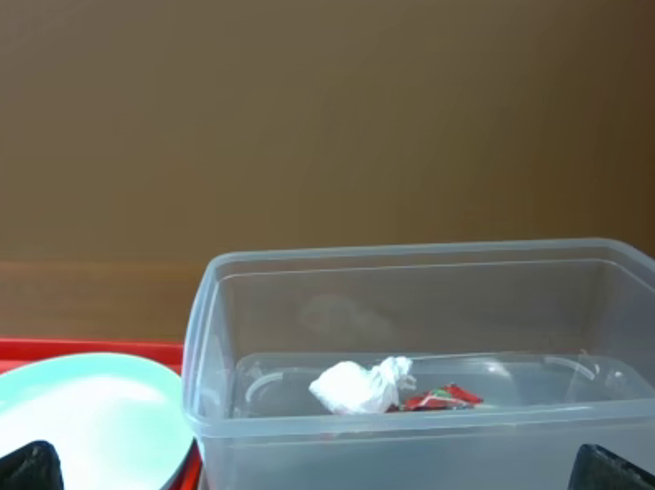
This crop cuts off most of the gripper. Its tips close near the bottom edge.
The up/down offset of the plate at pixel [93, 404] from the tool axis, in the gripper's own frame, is 0.18 m down.
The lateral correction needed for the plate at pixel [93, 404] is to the left.
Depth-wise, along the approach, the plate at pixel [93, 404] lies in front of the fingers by 0.24 m.
